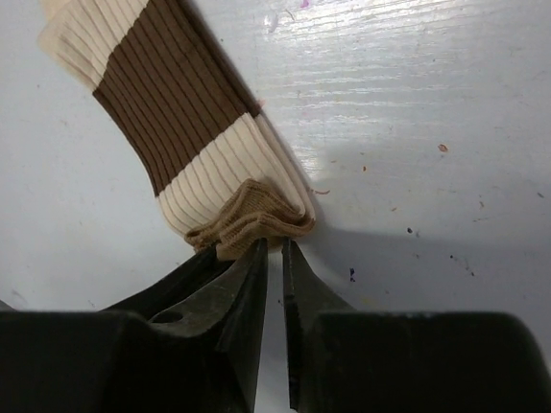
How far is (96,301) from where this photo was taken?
31.9 cm

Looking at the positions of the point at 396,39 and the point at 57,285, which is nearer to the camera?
the point at 396,39

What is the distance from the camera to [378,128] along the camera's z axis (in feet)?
0.414

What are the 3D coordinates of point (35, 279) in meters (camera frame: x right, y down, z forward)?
(-0.247, 0.075, 0.393)

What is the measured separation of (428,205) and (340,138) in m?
0.039

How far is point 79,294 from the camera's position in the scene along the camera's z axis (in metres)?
0.336

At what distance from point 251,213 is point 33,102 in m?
0.204

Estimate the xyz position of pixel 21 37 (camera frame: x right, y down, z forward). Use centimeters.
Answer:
(-16.1, -10.7, 24.2)

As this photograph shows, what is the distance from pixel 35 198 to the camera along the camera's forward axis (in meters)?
0.319

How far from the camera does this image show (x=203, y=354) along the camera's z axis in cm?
5.5

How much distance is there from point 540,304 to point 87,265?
29.9 cm

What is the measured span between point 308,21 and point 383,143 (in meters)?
0.049

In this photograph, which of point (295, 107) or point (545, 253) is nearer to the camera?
point (545, 253)

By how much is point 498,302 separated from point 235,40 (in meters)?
0.135

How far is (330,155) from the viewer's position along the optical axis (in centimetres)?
14.1

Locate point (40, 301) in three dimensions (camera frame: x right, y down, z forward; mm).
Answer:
(-250, 101, 408)

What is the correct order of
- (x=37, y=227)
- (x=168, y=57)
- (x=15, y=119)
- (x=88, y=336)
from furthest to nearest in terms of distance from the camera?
(x=37, y=227), (x=15, y=119), (x=168, y=57), (x=88, y=336)

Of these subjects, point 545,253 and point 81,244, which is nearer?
point 545,253

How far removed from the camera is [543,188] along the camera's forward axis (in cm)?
10.3

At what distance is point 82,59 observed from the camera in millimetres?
208

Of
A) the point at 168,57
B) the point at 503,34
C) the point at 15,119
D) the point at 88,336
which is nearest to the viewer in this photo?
the point at 88,336

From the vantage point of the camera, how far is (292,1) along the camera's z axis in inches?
5.05
